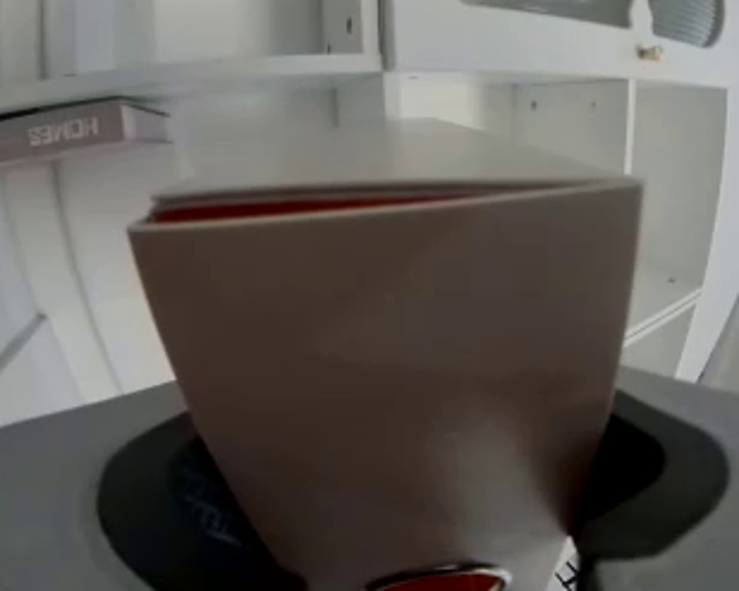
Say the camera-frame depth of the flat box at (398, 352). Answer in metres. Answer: 0.064 m
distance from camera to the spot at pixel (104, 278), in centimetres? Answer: 52.0 cm
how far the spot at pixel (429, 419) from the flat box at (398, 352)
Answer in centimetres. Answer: 1.8 cm
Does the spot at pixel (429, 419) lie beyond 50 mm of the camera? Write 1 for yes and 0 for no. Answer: 1
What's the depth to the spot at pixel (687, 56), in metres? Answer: 0.309 m
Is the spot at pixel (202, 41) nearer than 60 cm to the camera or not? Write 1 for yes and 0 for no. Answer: 1
